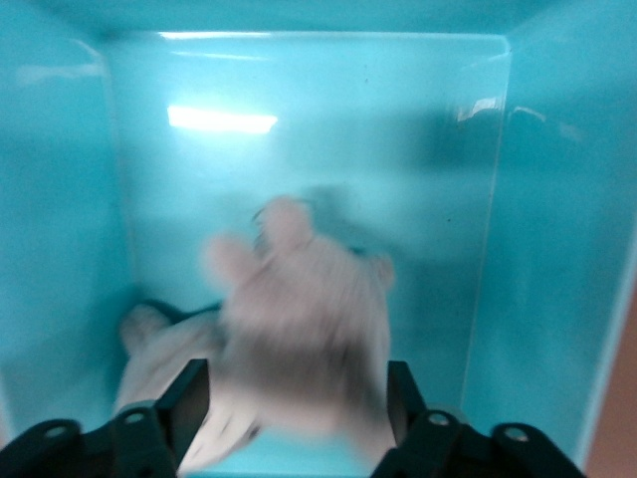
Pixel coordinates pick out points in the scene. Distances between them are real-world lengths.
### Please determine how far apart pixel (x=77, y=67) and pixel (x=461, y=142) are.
about 8.0 inches

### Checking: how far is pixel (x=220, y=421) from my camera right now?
about 7.7 inches

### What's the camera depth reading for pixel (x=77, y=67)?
about 7.4 inches

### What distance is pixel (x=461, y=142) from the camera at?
about 8.6 inches

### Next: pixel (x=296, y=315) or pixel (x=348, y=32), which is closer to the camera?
pixel (x=296, y=315)

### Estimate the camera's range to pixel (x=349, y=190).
about 8.9 inches

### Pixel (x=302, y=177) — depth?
about 8.8 inches

